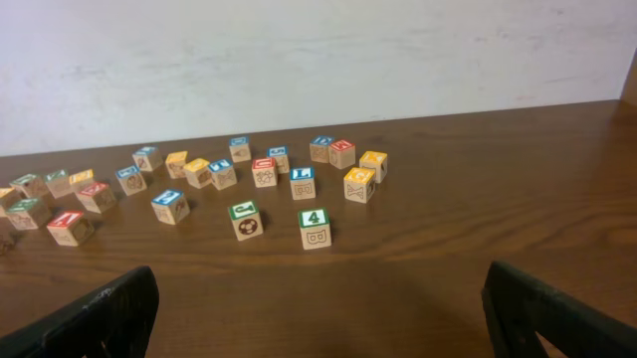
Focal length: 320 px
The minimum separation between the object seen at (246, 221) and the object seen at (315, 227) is 4.6cm.
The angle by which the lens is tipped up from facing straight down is 58 degrees.
